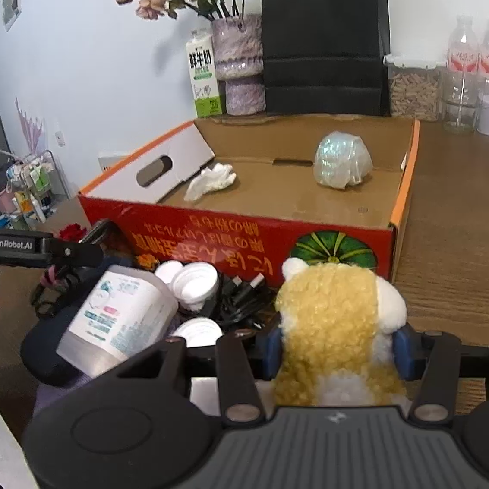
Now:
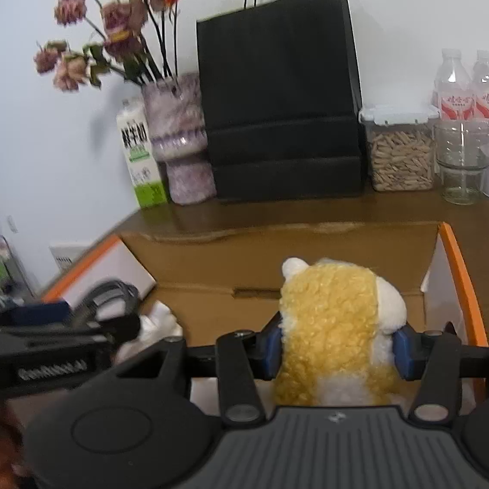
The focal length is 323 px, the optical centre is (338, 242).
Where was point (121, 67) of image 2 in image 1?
[195, 5]
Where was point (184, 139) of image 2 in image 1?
[244, 64]
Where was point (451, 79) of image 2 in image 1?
[463, 40]
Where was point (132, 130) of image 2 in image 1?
[199, 54]
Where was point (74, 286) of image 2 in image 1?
[160, 145]
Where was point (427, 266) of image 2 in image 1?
[405, 149]
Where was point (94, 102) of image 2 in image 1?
[162, 32]
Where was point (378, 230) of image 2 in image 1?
[375, 121]
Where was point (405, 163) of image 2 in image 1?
[416, 98]
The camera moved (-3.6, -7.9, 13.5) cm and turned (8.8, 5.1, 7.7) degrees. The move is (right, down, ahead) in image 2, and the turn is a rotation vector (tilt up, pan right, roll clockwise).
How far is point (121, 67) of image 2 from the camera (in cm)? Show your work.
Match in image 1: (195, 5)
Lens distortion: too large to triangulate
Estimated depth ≈ 43.0 cm
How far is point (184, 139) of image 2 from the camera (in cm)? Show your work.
Match in image 1: (244, 64)
Lens distortion: too large to triangulate
Estimated depth ≈ 48.4 cm
